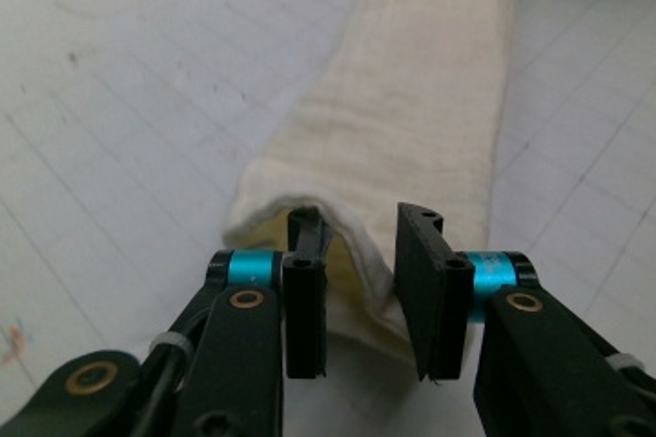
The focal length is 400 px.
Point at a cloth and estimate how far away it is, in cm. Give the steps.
Pixel: (383, 141)
Edge pixels: (309, 92), (488, 212)
Apparent size = sqrt((488 - 309)**2 + (212 - 92)**2) = 216 px
Real size ~ 8.8 cm
Depth = focal length * real size / apparent size = 400 * 8.8 / 216 = 16.3 cm
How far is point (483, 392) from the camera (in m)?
0.074
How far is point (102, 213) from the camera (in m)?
0.140
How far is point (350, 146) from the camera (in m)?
0.158
